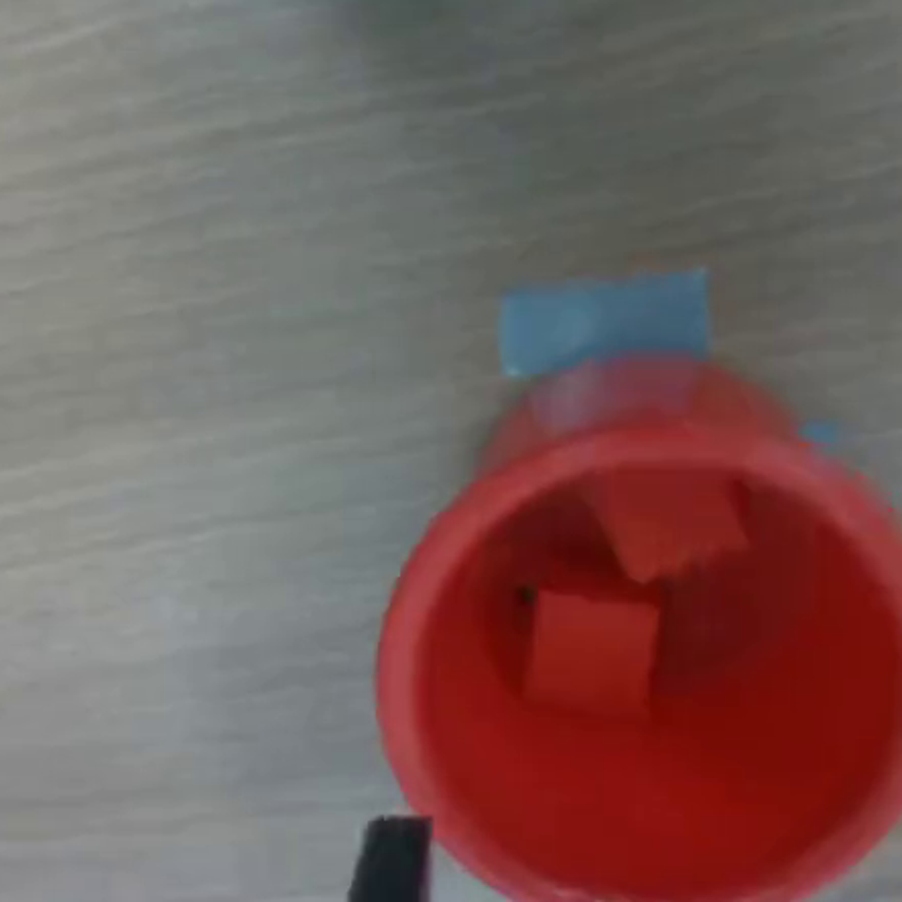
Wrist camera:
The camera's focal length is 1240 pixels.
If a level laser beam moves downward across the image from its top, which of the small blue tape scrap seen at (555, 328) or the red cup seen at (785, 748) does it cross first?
The small blue tape scrap

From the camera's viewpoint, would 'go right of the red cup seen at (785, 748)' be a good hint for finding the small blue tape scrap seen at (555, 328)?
No

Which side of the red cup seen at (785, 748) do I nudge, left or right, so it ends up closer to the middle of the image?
Right

